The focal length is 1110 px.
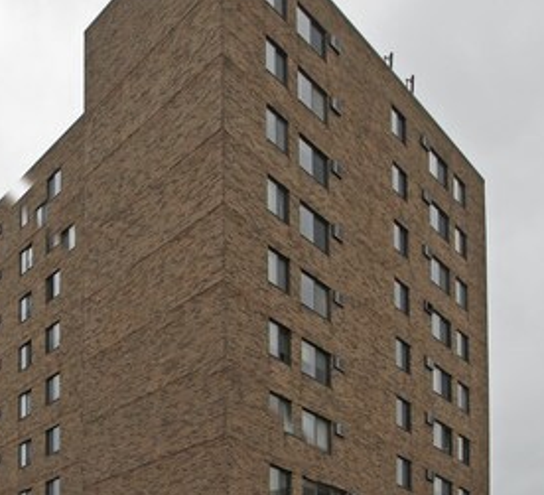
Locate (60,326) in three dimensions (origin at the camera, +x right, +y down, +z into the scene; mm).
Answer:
(-9861, 3670, 50991)

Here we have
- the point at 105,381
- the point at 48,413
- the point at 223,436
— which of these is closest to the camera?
the point at 223,436

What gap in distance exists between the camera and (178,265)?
123ft

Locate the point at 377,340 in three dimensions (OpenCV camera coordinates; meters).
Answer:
(4.32, 3.85, 46.63)

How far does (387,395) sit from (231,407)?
14.0 meters

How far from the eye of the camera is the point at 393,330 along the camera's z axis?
48.9m

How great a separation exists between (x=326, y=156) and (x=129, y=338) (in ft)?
34.9

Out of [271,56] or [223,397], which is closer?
[223,397]

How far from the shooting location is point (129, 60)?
42.3 meters

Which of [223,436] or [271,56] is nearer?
[223,436]

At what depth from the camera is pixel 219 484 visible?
3394 cm

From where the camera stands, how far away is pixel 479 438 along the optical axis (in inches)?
2336

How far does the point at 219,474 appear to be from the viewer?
34018 mm

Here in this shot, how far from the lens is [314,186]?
4230 centimetres

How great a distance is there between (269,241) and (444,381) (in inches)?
793

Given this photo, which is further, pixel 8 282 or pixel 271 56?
pixel 8 282

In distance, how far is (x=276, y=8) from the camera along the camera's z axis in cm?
4144

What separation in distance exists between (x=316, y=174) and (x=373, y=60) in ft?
31.9

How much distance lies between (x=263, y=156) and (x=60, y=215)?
17.1 m

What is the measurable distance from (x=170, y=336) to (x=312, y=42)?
13.8 metres

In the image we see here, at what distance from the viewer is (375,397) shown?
149 feet

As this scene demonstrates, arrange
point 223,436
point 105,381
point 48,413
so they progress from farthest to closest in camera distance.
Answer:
1. point 48,413
2. point 105,381
3. point 223,436

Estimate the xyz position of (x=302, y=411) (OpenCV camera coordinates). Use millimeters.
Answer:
(1057, 5741, 39110)
